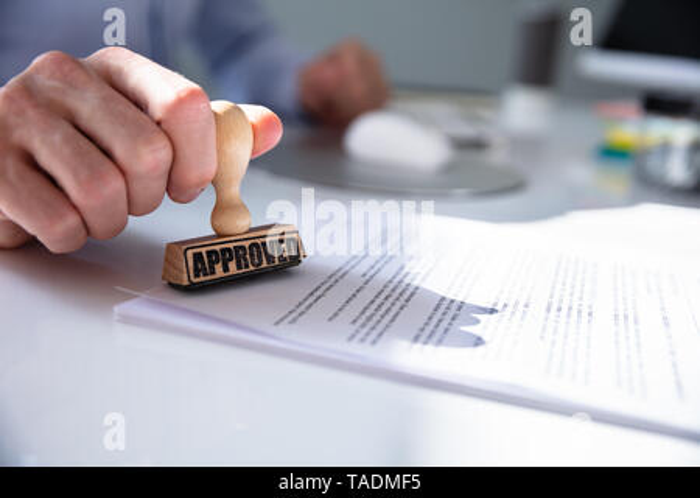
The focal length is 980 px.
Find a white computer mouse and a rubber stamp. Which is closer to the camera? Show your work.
White computer mouse: pixel (397, 142), depth: about 77.0 cm
Rubber stamp: pixel (231, 220), depth: about 45.6 cm
Comparison: 45.6 < 77.0
Closer to the camera: rubber stamp
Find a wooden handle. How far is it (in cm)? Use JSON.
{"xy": [231, 168], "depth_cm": 45.4}
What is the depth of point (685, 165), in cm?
82.4
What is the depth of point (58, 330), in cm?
41.1
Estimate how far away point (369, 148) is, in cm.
78.4
